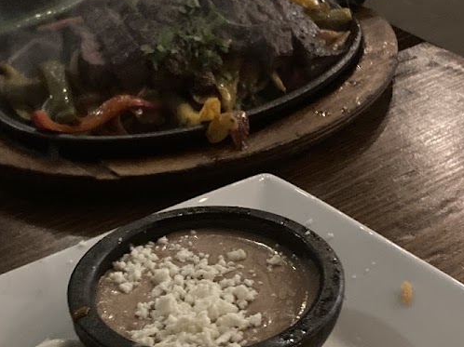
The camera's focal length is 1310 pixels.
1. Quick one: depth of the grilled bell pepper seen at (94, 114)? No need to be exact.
77 cm
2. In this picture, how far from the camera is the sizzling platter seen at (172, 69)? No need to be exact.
77 cm
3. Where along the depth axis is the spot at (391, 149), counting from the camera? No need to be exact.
77 cm
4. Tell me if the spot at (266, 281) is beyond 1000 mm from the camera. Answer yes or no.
no
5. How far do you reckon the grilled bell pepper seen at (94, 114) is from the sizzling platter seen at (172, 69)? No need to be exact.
5 cm
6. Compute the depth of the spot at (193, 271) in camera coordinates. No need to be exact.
61 cm
